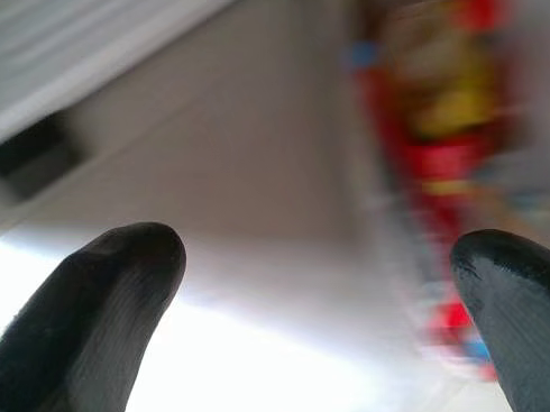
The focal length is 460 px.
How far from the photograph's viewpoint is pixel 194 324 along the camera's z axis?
0.613 metres

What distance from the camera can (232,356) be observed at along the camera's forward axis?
2.026 ft

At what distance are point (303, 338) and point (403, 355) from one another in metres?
0.150

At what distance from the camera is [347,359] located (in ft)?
2.098

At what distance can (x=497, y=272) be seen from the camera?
0.082 m

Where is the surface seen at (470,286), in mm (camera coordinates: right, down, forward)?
(41, 17, 94)

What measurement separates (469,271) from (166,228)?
0.220 ft

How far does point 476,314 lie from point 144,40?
563mm

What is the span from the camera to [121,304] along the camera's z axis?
7.1cm

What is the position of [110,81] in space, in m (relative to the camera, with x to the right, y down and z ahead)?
(-0.223, -0.170, 0.607)

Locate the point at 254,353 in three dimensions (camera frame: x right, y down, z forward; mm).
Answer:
(-28, 201, 622)

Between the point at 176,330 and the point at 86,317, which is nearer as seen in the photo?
the point at 86,317

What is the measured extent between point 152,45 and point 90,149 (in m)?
0.162

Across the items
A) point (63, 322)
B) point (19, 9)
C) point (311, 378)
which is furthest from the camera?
point (311, 378)

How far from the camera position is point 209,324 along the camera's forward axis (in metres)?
0.615

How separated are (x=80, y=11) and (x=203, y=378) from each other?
19.15 inches

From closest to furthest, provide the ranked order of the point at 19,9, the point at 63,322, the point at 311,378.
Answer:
the point at 63,322 < the point at 19,9 < the point at 311,378

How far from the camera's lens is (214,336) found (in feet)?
2.020

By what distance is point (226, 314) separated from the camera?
2.032ft

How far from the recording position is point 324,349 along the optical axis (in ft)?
2.086

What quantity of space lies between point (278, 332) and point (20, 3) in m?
0.517

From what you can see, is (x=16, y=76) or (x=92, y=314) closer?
(x=92, y=314)

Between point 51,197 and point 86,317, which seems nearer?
point 86,317
